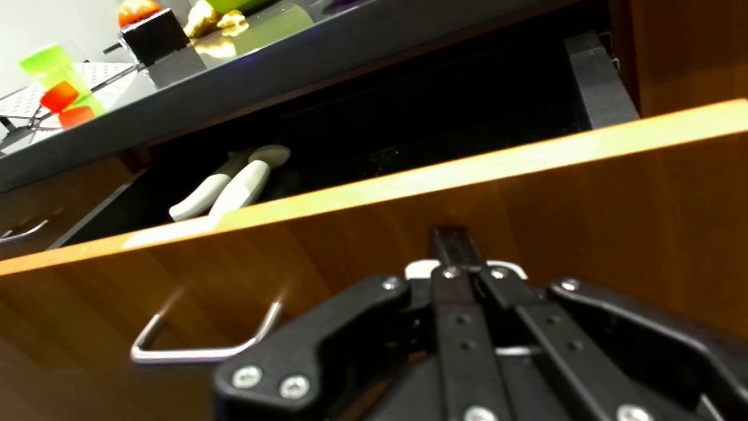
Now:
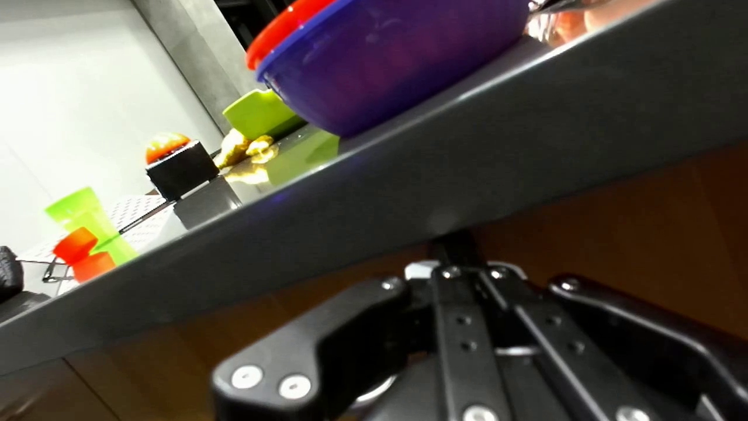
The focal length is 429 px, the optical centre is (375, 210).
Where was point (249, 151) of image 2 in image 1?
[221, 23]
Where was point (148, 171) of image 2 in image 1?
[123, 33]
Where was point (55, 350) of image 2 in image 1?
[128, 142]
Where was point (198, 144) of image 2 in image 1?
[170, 12]
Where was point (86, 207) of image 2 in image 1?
[59, 64]
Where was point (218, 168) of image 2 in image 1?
[188, 38]
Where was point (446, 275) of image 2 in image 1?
on the gripper
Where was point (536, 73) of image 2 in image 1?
out of view
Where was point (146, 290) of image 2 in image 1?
[217, 90]
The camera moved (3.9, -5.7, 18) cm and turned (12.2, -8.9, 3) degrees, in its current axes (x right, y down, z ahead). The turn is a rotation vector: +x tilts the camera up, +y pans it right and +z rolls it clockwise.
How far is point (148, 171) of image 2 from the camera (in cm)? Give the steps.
Same point in image 1: (123, 33)
Lens distortion: small
Without the rotation = (123, 33) rotated by (-12.2, 8.9, -3) degrees = (211, 151)
Disparity in x = 211 - 148 = 63 px
Pixels from centre = 211 - 375 = -164 px
Depth = (focal length × move right - pixels from centre × move ahead) / disparity = (429 × 3.9 - (-164) × 18) / 63 = (1673.1 - (-2952)) / 63 = 4625.1 / 63 = 73.4 cm
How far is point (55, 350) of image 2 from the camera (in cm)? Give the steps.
Same point in image 1: (128, 142)
Lens distortion: small
Without the rotation = (128, 142) rotated by (-12.2, 8.9, -3) degrees = (211, 246)
Disparity in x = 211 - 55 = 156 px
Pixels from centre = 211 - 375 = -164 px
Depth = (focal length × move right - pixels from centre × move ahead) / disparity = (429 × 3.9 - (-164) × 18) / 156 = (1673.1 - (-2952)) / 156 = 4625.1 / 156 = 29.6 cm
